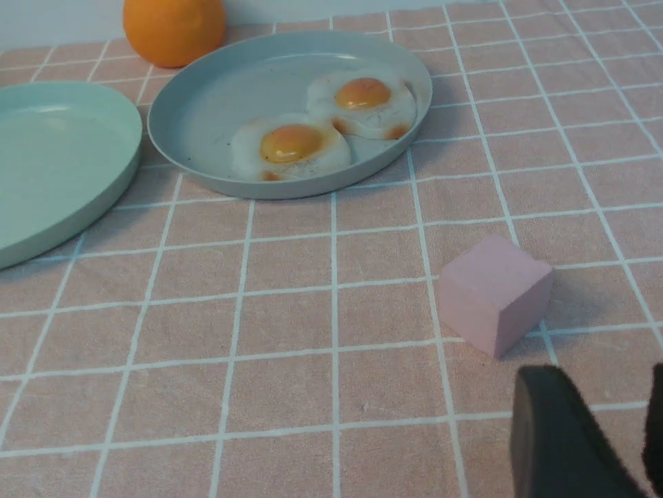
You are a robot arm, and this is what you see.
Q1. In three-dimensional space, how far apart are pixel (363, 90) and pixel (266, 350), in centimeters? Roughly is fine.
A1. approximately 22 cm

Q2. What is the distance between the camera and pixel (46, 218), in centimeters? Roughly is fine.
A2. approximately 38 cm

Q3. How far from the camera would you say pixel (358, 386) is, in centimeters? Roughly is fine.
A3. approximately 27 cm

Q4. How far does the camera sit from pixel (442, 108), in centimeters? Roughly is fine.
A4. approximately 42 cm

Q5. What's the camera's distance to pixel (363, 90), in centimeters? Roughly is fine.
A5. approximately 43 cm

